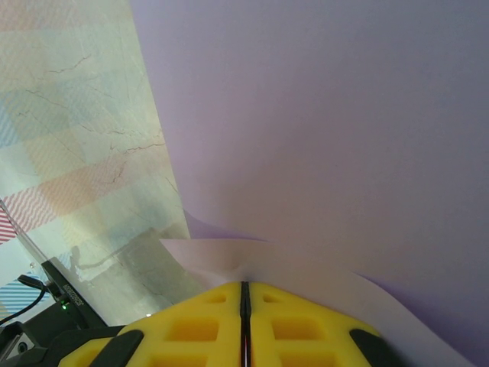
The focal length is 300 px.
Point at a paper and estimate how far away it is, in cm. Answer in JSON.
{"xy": [216, 261], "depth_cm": 9.5}
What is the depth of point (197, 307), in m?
0.073
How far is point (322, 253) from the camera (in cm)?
6.8
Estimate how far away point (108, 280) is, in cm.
22.1
